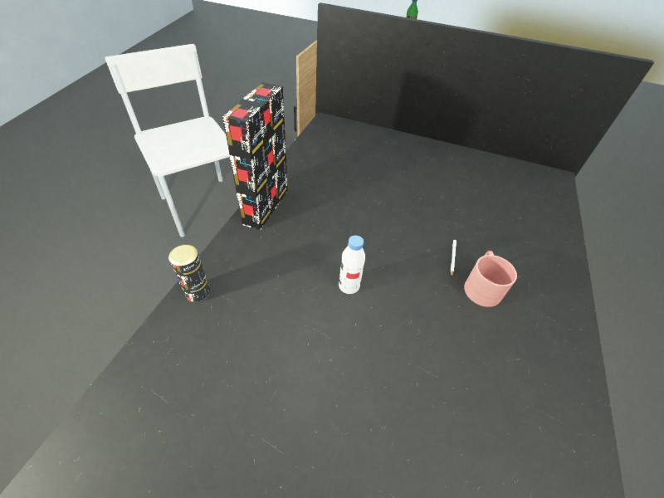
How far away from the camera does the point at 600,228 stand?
2.337 meters

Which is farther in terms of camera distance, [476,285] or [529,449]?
[476,285]

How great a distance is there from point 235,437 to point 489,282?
0.576 metres

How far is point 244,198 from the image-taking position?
86.7 cm

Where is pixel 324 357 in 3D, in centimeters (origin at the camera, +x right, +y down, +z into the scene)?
(-1.4, 21.5, 71.1)

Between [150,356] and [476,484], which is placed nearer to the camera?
[476,484]

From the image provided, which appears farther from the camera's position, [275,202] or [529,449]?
[275,202]

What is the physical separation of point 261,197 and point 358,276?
12.37 inches

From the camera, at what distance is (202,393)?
65.2 centimetres

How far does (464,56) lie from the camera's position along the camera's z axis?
106.7cm

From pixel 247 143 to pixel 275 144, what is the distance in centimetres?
14.0

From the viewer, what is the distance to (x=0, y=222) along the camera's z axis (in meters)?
2.086

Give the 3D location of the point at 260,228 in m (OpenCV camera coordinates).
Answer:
(-0.186, -0.053, 0.928)

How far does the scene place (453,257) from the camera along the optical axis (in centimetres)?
89.7

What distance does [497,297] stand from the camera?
78.6cm

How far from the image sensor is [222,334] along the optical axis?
731 millimetres

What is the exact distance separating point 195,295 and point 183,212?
163.4 cm
